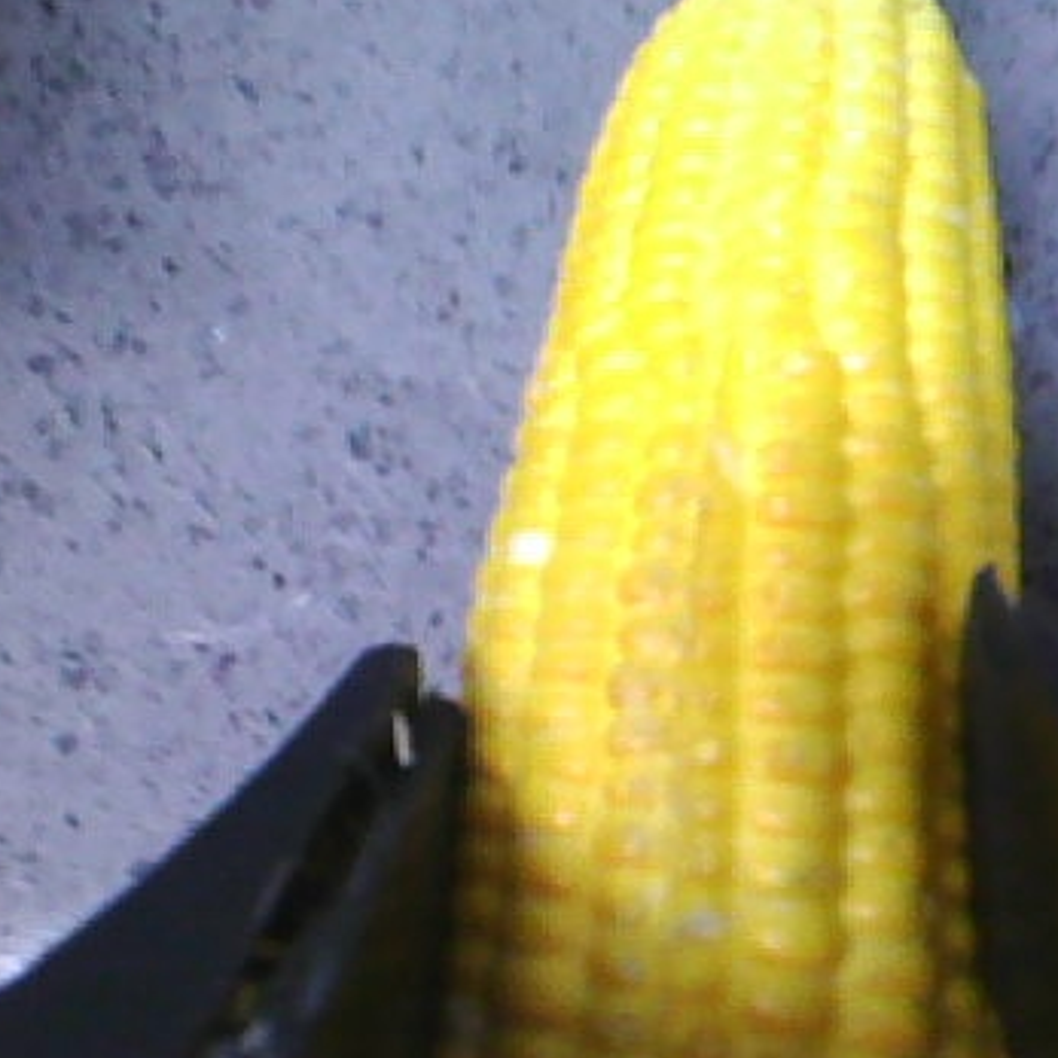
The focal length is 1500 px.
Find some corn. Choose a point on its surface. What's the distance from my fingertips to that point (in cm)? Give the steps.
Where the fingertips would meet: pixel (711, 752), depth ~ 11.7 cm
Corn: pixel (760, 489), depth ~ 12.1 cm
Ahead = object depth - fingertip depth = 12.1 - 11.7 = 0.4 cm
Right of the fingertips ~ 0.4 cm
Down from the fingertips ~ -2.0 cm
Straight-line distance = sqrt(ahead**2 + right**2 + down**2) = sqrt(0.4**2 + 0.4**2 + (-2.0)**2) = 2.1 cm
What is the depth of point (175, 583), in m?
0.175
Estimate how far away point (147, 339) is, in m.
0.187
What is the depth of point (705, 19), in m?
0.154
